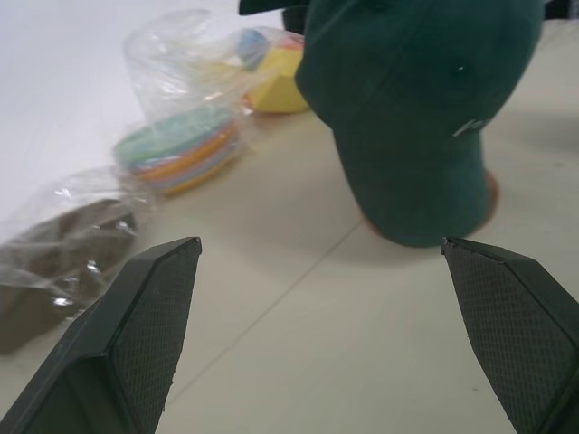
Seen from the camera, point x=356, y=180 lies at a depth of 31.3 cm.
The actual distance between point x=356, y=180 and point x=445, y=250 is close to 21.1 cm.
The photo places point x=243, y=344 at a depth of 30.7 cm.
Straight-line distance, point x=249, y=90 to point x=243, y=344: 39.5 cm.
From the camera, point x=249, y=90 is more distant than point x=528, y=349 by 48.7 cm.
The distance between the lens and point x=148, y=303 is 6.8 cm.
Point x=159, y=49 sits 58.9 cm from the camera.
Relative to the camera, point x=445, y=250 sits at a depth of 10.6 cm.
